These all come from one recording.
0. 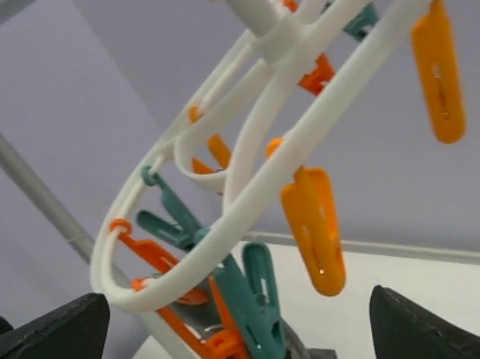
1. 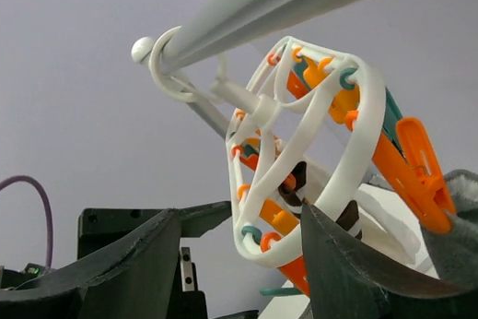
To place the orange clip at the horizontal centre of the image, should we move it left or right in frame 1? left
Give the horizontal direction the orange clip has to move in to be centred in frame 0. left
